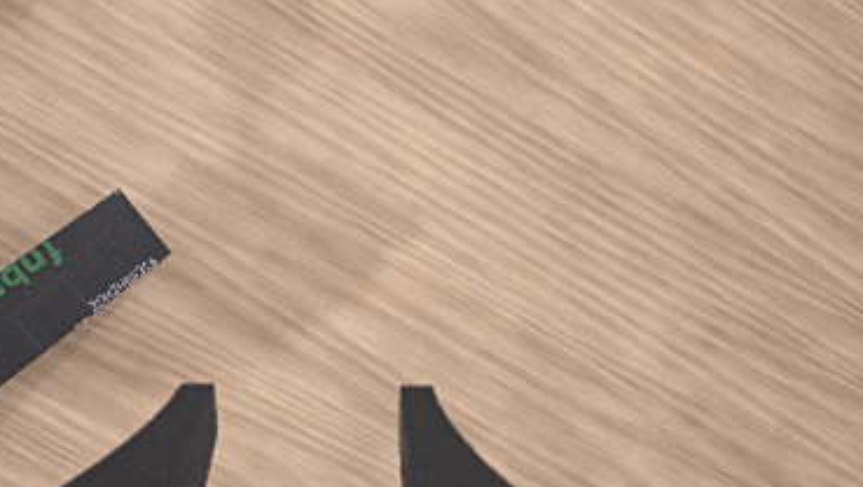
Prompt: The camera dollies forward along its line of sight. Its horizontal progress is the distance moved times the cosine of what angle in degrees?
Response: About 78°.

